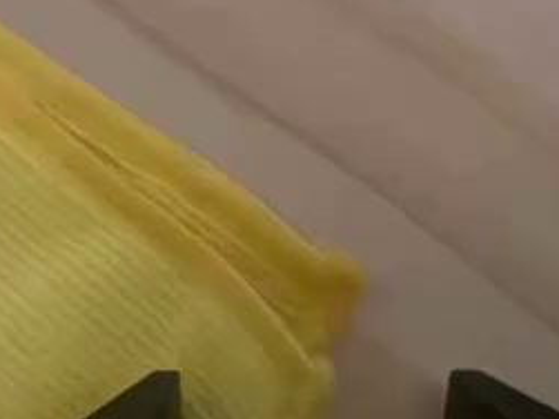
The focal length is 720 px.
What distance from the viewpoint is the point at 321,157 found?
123 millimetres

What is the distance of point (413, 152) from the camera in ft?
0.40

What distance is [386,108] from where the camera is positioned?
12.4 cm

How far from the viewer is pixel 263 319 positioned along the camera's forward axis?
115 millimetres

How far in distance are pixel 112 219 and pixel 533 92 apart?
0.07 meters

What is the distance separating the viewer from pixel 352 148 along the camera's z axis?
0.12 meters

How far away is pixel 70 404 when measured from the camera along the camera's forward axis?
11.5 cm

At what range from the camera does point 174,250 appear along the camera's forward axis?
119 mm

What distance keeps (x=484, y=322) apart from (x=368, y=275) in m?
0.02

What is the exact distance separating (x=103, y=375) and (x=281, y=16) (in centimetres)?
6.8

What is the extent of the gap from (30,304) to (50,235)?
0.01 m

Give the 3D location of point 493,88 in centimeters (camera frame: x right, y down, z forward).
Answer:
(3.5, -2.0, 12.3)

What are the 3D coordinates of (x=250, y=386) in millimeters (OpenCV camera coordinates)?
(-5, 28, 113)

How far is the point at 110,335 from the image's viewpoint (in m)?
0.12

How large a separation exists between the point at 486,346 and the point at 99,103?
7.6 centimetres

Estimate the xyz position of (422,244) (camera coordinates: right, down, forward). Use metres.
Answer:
(0.023, 0.006, 0.119)

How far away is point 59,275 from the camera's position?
119 mm
